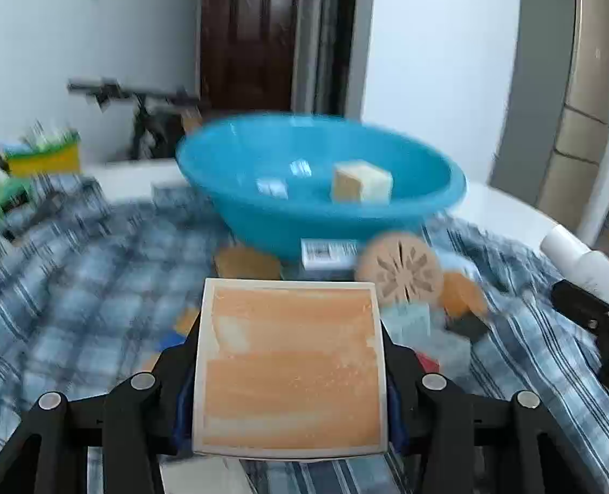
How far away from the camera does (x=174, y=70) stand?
97.78 inches

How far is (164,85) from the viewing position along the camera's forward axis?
2.211 meters

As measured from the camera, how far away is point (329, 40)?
2.442 m

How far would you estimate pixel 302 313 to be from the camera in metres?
0.090

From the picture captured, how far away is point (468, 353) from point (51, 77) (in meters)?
1.279

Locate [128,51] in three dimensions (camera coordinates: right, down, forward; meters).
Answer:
(-0.959, -1.071, 1.399)

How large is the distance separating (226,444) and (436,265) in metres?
0.245

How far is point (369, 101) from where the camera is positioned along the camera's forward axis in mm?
1563

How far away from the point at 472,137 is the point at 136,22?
210.4 centimetres

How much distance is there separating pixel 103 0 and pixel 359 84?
1359 mm

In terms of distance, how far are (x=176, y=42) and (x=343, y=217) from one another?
9.941ft

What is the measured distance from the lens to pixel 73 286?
274 mm

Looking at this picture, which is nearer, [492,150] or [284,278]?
[284,278]

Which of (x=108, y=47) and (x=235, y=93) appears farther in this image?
(x=235, y=93)

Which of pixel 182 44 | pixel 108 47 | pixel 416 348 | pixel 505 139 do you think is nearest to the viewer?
pixel 416 348

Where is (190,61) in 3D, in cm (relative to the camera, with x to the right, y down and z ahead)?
(-123.8, -202.7, 306.4)

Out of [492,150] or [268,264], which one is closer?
[268,264]

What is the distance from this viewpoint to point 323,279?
29.7cm

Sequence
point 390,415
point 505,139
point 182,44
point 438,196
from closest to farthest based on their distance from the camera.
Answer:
1. point 390,415
2. point 438,196
3. point 505,139
4. point 182,44

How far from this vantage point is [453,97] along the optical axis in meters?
1.579

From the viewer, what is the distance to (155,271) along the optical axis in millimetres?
319

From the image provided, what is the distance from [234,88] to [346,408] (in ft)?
14.364

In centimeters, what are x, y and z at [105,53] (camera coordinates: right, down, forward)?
(-91.1, -89.0, 113.5)
